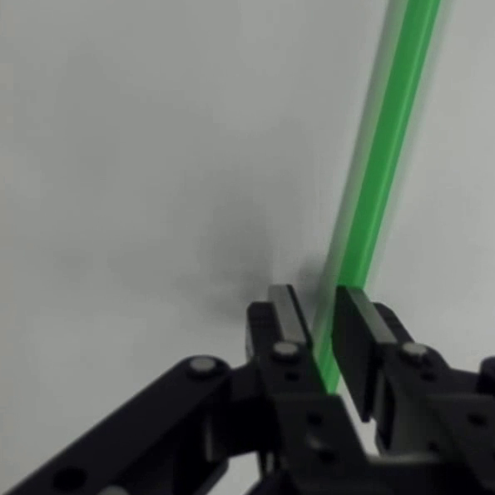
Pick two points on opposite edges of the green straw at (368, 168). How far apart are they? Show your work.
Physical size ≈ 1.3 cm
Edge pixels: (351, 164), (394, 175)
Size in pixels = sqrt((394 - 351)^2 + (175 - 164)^2) = 44 px
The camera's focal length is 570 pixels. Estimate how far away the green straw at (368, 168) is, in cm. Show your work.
Depth = focal length * physical size / size in pixels = 570 * 1.3 / 44 = 16.8 cm
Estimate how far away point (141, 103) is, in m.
0.160
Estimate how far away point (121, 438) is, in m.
0.099
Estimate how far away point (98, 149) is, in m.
0.164
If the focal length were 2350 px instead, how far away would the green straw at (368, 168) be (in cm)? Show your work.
Depth = focal length * physical size / size in pixels = 2350 * 1.3 / 44 = 69.4 cm
